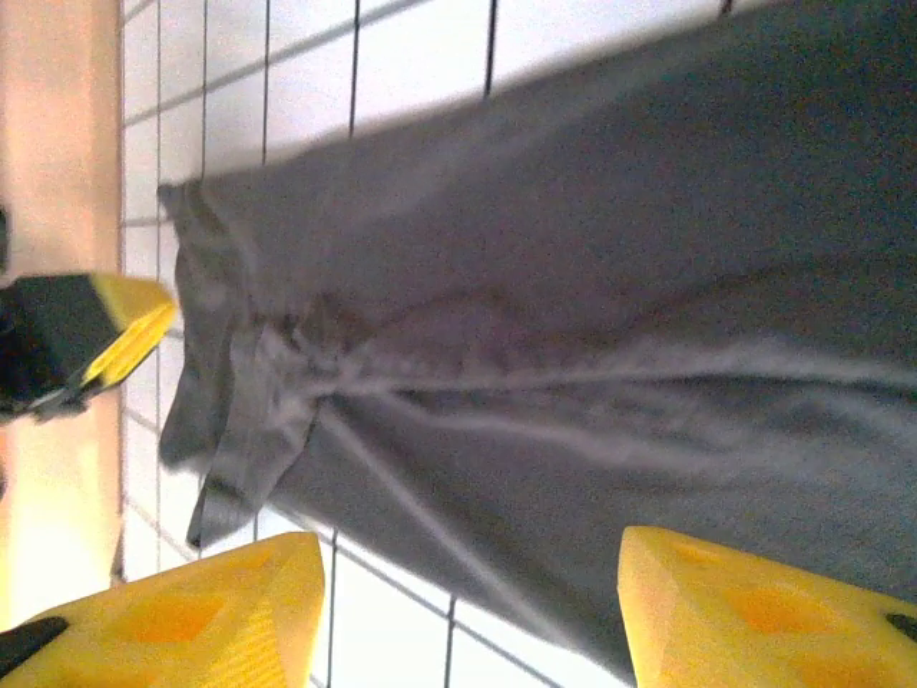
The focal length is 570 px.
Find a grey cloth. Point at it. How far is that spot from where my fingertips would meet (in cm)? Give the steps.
Where the fingertips would meet: pixel (470, 559), depth ≈ 9.3 cm
Grey cloth: pixel (593, 301), depth ≈ 21.0 cm
Forward = object depth − fingertip depth = 21.0 − 9.3 = 11.7 cm
Right of the fingertips ≈ 4.8 cm
Down from the fingertips ≈ -5.2 cm
Distance = √(forward² + right² + down²) = √(11.7² + 4.8² + (-5.2)²) = 13.7 cm
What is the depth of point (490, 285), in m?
0.246
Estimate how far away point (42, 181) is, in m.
0.581
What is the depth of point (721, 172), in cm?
18.0
